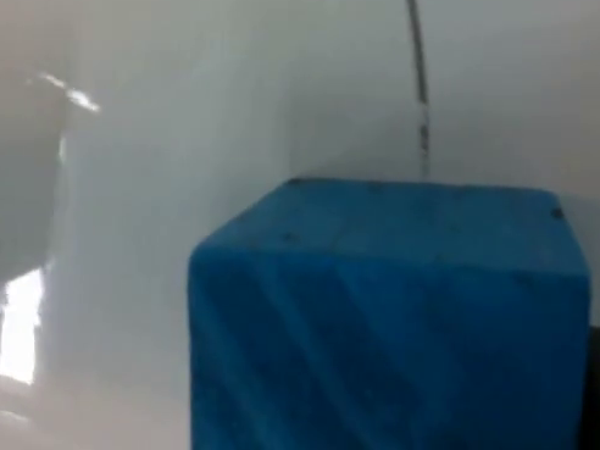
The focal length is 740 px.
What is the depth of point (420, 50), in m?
0.138
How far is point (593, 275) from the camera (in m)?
0.139
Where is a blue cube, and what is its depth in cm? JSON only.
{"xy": [387, 316], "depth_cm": 9.6}
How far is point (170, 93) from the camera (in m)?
0.151
